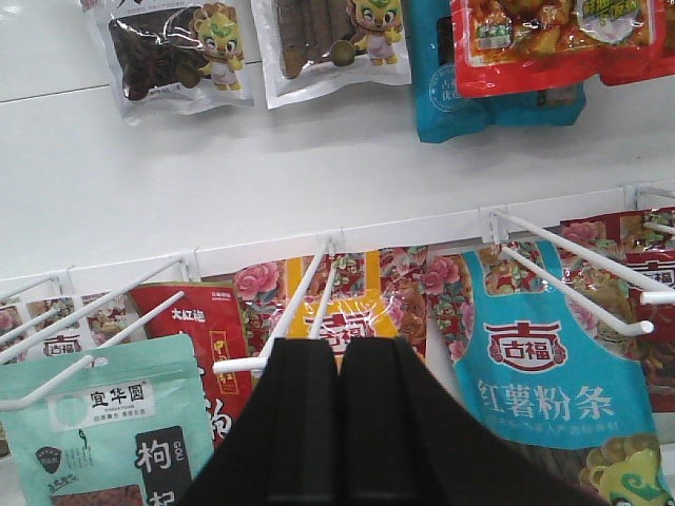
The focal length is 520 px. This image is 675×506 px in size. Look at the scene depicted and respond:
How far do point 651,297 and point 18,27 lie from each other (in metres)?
0.593

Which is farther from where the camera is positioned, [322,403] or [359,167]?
[359,167]

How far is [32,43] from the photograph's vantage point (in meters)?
0.527

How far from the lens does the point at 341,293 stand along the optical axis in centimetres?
51.7

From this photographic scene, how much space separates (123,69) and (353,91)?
0.217 m

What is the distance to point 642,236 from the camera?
505 millimetres

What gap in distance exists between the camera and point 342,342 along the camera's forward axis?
50.5 centimetres

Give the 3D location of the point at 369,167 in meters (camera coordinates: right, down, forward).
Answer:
(0.034, -0.073, 0.540)

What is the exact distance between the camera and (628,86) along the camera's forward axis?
517 mm

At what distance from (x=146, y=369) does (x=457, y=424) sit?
0.314 metres

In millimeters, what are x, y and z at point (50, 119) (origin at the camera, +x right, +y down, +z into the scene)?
(-298, -122, 543)

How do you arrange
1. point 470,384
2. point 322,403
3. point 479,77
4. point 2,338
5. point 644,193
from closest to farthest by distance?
point 322,403, point 479,77, point 2,338, point 644,193, point 470,384

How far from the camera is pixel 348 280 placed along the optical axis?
0.517 metres

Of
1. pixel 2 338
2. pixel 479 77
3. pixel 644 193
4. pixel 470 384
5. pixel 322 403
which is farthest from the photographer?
pixel 470 384

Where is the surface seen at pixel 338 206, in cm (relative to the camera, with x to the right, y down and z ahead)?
(0.1, -3.3, 54.8)

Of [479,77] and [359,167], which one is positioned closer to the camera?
[479,77]

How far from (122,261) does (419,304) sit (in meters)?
0.311

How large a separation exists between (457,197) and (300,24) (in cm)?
23.0

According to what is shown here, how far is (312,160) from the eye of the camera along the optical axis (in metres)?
0.541

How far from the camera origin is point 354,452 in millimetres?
80

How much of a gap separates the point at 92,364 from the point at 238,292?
0.513 ft

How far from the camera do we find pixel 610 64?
1.152 feet

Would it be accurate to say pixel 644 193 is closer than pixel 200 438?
No
